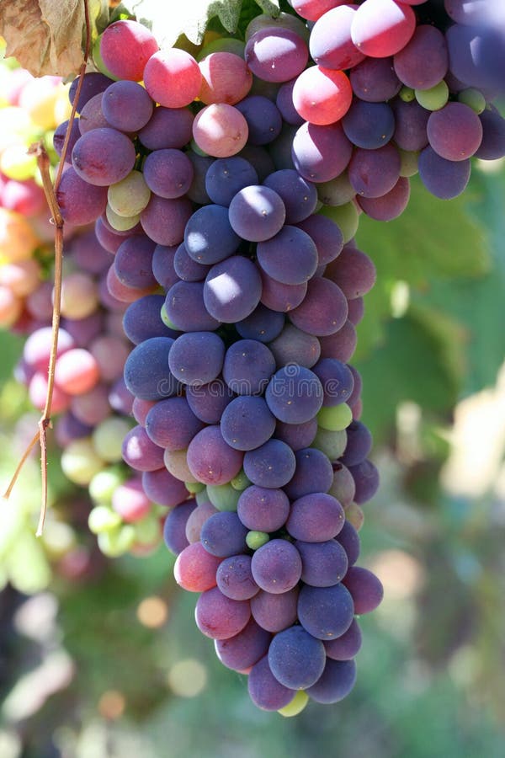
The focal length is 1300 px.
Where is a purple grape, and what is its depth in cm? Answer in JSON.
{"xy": [296, 658], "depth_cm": 35.5}
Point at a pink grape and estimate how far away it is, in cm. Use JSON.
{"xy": [127, 49], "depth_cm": 36.1}
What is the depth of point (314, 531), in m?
0.36
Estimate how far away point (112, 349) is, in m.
0.47
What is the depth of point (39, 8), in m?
0.36
